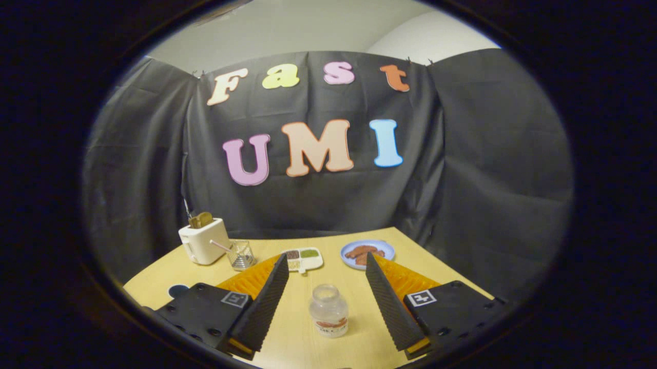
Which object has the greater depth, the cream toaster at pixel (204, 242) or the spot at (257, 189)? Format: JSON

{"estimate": "spot at (257, 189)"}

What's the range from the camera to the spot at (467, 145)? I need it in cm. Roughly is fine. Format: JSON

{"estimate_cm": 70}

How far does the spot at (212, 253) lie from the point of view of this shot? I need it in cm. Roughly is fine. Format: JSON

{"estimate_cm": 51}

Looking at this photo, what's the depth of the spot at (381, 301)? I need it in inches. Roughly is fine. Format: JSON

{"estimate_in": 4}

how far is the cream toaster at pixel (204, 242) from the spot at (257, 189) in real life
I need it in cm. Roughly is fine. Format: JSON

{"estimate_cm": 49}

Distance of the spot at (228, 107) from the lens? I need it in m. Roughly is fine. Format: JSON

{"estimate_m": 0.85}

